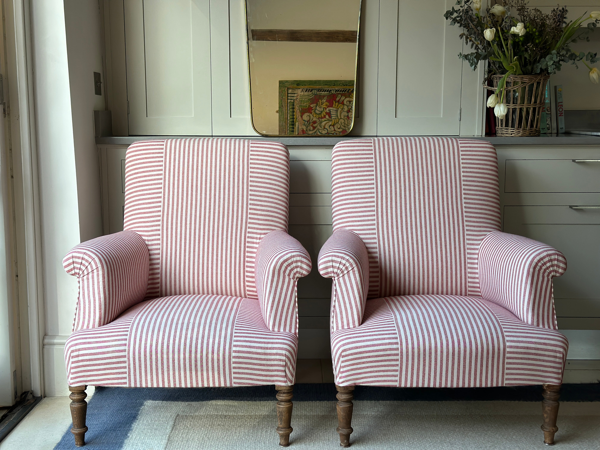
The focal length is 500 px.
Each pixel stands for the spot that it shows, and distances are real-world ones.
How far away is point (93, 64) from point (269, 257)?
1.20m

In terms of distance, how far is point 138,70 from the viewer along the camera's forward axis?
218 cm

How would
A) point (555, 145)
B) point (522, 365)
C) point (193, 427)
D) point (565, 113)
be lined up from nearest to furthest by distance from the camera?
point (522, 365) → point (193, 427) → point (555, 145) → point (565, 113)

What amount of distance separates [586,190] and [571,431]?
97cm

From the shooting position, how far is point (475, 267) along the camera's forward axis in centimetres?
178

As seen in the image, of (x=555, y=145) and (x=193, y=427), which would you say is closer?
(x=193, y=427)

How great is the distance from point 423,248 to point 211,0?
1.38 meters

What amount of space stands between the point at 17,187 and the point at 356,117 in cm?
138

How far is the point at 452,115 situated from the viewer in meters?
2.24

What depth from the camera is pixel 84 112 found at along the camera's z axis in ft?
6.34

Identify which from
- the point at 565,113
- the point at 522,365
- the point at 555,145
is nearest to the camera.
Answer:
the point at 522,365

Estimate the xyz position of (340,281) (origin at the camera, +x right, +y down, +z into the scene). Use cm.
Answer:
(12, 17, 150)

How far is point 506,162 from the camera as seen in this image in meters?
2.05

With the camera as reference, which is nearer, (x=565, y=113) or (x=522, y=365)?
(x=522, y=365)

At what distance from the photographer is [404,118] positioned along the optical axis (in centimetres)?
223

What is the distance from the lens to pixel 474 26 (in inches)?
80.8

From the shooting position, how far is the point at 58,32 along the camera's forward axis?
69.3 inches

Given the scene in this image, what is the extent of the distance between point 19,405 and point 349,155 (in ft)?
4.94

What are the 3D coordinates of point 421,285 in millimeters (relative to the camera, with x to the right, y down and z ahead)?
(432, 213, 1772)

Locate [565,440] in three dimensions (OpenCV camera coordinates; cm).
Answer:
(84, 68, 158)

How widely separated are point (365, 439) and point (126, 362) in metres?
0.78

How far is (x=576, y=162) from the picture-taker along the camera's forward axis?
204 centimetres
